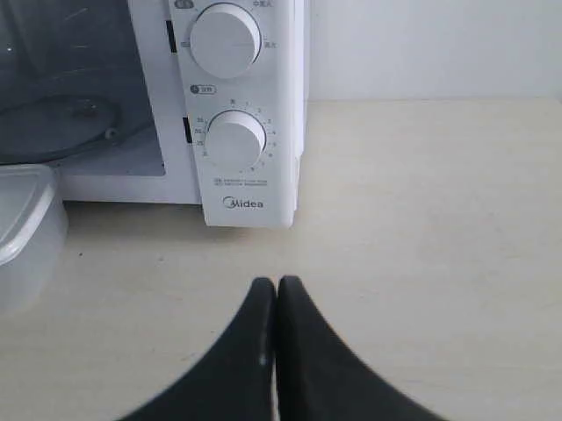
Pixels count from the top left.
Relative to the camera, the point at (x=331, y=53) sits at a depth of 60.9 centimetres.
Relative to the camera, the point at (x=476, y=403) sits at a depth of 27.1 centimetres.
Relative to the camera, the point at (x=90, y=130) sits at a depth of 46.8 centimetres.
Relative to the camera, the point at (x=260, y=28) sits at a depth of 28.5 centimetres.
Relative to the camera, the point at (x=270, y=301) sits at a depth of 10.0 centimetres.
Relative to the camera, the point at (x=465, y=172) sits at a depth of 48.1 centimetres.
